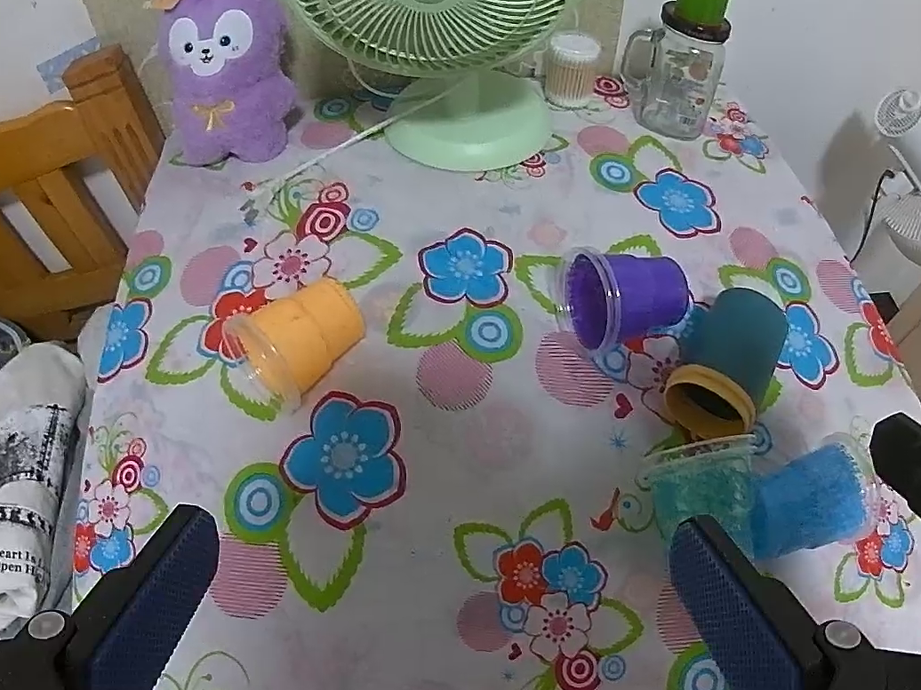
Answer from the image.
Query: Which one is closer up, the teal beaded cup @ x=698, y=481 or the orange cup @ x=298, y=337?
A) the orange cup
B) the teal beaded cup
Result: B) the teal beaded cup
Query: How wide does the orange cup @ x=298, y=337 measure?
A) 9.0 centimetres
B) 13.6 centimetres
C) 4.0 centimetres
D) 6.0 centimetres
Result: D) 6.0 centimetres
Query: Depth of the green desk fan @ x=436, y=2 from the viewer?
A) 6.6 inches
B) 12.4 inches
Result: B) 12.4 inches
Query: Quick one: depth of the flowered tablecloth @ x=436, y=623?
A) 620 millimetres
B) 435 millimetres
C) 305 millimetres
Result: C) 305 millimetres
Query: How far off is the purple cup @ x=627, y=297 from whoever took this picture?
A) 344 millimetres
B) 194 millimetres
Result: A) 344 millimetres
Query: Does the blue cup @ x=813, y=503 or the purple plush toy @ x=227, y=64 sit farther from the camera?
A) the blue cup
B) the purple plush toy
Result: B) the purple plush toy
